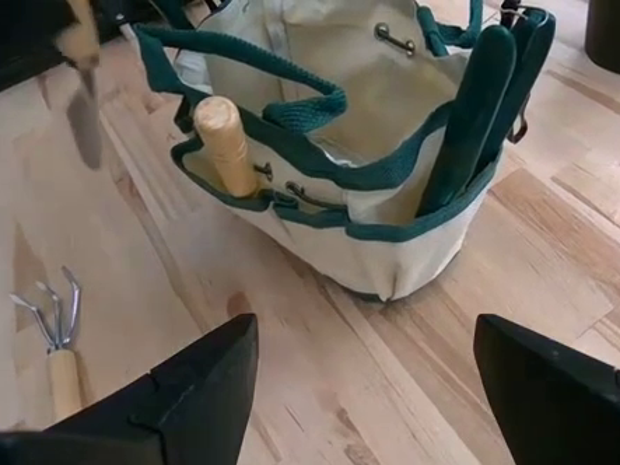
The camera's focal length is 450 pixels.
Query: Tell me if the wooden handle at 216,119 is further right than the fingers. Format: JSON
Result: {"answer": false}
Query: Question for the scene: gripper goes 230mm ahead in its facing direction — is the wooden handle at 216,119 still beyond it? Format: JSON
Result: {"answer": false}
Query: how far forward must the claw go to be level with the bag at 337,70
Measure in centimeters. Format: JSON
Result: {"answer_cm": 21.3}
